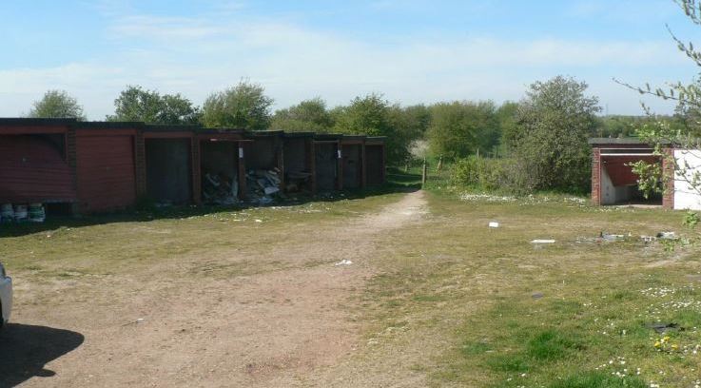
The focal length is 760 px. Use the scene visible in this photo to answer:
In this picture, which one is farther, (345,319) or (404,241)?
(404,241)

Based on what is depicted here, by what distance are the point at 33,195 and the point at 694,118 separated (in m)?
20.1

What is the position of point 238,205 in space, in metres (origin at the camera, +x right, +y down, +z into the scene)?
(-4.31, 0.46, 29.20)

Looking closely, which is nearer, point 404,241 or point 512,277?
point 512,277

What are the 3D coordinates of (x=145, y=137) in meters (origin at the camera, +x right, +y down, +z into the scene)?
(-7.17, -1.98, 26.56)

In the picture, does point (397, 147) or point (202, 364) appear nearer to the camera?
point (202, 364)

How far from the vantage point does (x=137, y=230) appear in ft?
68.7

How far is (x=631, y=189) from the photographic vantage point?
109ft

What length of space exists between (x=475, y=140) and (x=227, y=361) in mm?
52596

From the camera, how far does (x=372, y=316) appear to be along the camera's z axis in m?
10.6

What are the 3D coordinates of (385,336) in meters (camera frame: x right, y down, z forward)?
(0.43, 1.75, 9.35)

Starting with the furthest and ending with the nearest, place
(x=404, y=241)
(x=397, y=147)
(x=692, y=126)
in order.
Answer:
(x=397, y=147)
(x=404, y=241)
(x=692, y=126)

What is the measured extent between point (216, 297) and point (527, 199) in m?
22.9

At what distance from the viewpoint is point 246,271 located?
1437cm

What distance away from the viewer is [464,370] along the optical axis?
7.66 m

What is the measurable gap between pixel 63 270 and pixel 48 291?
2139 millimetres

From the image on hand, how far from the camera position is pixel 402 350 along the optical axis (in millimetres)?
8586

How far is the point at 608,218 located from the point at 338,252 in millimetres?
11851

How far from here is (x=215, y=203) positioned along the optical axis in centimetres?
2950

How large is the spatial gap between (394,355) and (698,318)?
11.5ft

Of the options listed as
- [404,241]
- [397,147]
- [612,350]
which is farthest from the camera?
[397,147]

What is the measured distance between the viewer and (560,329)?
896 cm

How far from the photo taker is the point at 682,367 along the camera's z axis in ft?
23.0
